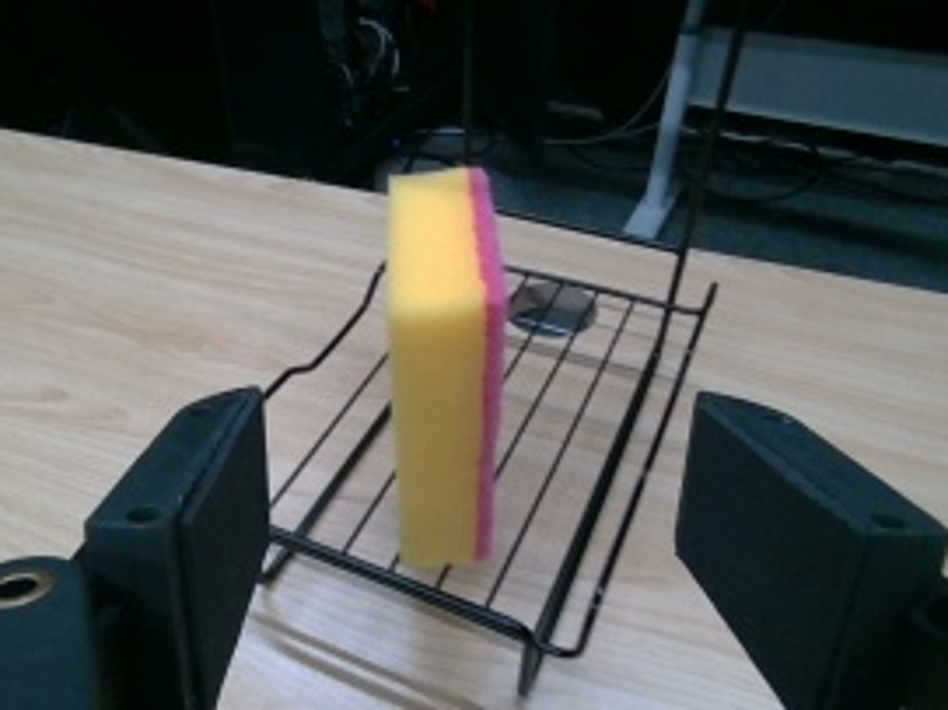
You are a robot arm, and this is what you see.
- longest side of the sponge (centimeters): 12.4
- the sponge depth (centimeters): 19.2
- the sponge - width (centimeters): 2.8
